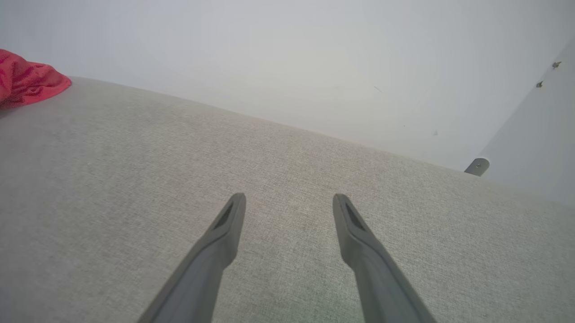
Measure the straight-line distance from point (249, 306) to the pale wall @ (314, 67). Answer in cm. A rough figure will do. 44 cm
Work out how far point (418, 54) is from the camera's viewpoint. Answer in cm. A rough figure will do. 37 cm
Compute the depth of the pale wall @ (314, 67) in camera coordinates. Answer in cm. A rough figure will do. 44 cm
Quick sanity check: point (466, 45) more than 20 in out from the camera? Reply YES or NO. NO
